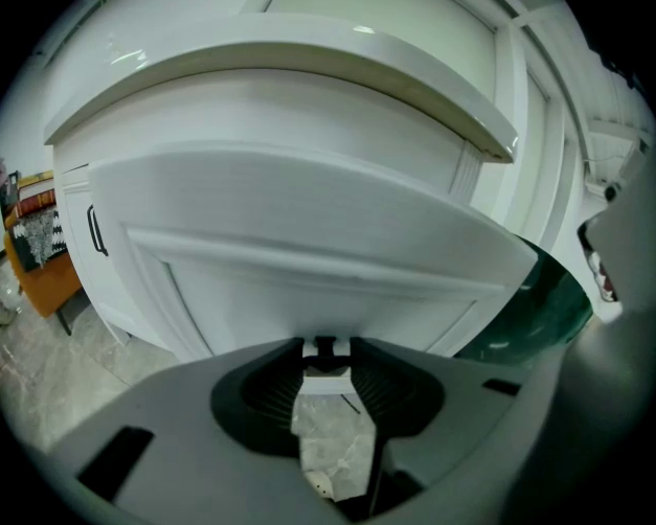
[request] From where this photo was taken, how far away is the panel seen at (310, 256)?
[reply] Its depth is about 70 millimeters.
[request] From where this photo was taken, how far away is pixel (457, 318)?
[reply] Its depth is about 106 millimeters.
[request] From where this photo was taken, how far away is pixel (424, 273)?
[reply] Its depth is about 82 millimeters.
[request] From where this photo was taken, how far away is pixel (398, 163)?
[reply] Its depth is about 154 millimeters.
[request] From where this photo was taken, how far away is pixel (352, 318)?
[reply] Its depth is about 97 millimeters.
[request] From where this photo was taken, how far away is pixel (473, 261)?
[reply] Its depth is about 82 millimeters.
